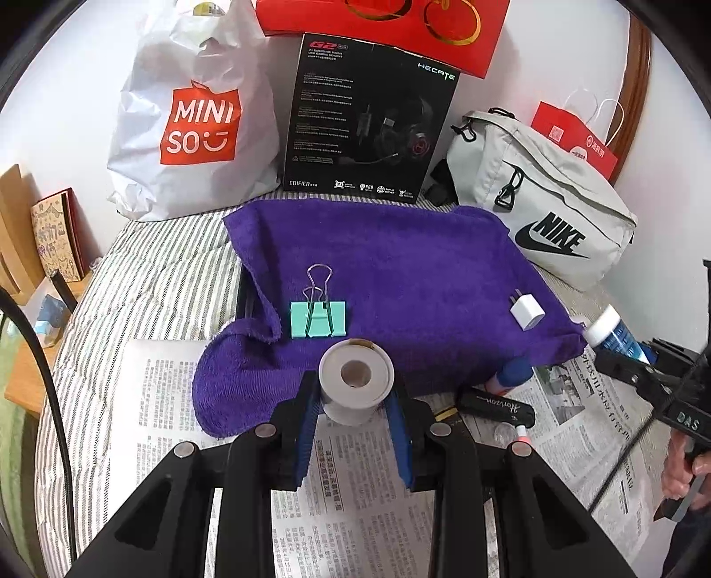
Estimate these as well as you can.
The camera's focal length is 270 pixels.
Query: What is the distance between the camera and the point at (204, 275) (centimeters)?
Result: 23.3 centimeters.
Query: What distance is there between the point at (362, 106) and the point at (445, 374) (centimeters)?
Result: 32.1 centimeters.
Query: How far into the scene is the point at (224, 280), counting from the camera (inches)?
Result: 9.2 inches.
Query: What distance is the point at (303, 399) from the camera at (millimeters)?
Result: 93 millimeters.
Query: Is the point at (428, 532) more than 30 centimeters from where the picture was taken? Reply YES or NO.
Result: NO.
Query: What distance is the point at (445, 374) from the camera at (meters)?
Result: 0.176 meters.
